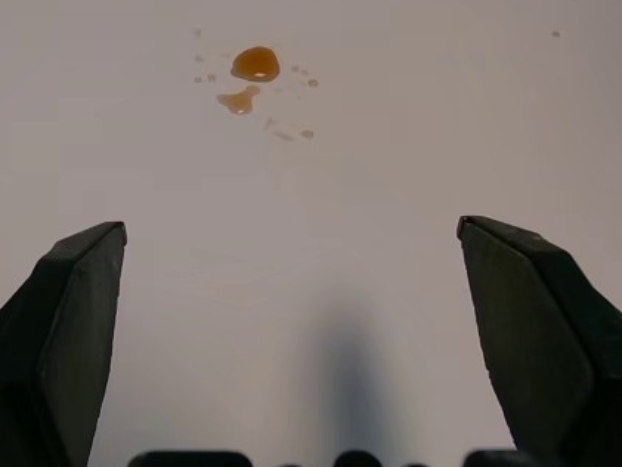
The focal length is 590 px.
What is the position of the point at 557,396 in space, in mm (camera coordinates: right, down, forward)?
(35, 24, 89)

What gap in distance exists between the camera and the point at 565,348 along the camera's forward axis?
0.088m

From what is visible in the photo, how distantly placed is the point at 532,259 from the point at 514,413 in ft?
0.084

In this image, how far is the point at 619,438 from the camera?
0.081 meters

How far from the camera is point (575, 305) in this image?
3.62 inches

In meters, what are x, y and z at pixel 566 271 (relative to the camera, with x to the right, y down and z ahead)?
(0.041, 0.006, 0.099)

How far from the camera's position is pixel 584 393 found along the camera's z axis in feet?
0.269

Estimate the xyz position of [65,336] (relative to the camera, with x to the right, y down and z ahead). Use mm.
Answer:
(-36, 15, 84)

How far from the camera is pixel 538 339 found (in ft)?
0.315

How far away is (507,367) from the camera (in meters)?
0.106

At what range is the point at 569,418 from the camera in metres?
0.085

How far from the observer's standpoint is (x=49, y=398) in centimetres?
7.6

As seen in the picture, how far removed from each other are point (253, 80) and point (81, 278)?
0.527 ft

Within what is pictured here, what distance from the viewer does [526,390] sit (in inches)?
3.87

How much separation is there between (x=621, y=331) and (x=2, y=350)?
3.38 inches
